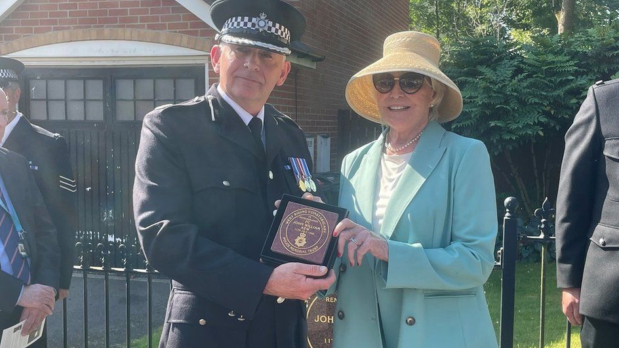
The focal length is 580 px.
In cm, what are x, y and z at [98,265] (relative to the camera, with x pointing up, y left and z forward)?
(-106, 244, 665)

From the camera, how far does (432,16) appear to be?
992 inches

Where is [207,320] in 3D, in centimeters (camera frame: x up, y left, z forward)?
(-54, 38, 212)

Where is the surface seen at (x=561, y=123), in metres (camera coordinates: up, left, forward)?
(0.70, -3.52, 8.05)

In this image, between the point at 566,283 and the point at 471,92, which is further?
the point at 471,92

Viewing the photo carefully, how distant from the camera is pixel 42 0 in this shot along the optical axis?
7436mm

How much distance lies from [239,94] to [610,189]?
1710mm

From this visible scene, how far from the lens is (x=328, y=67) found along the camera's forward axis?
9420 mm

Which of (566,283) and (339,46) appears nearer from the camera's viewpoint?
(566,283)

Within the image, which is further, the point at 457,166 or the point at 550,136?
the point at 550,136

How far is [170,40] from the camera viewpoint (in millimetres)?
7004

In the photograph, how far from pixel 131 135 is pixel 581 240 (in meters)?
5.44

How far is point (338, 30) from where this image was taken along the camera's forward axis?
9709 millimetres

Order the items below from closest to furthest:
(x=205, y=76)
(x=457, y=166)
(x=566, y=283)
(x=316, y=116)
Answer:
(x=457, y=166) < (x=566, y=283) < (x=205, y=76) < (x=316, y=116)

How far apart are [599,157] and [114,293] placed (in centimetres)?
544

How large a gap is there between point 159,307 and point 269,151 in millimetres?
4297

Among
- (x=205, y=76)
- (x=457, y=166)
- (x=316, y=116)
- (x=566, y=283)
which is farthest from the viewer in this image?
(x=316, y=116)

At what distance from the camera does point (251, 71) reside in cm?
226

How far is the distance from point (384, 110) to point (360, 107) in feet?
1.51

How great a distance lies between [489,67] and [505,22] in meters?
16.2

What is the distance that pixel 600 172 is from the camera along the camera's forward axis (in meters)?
2.69

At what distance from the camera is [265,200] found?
226 centimetres

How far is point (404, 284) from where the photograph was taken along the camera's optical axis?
213 centimetres
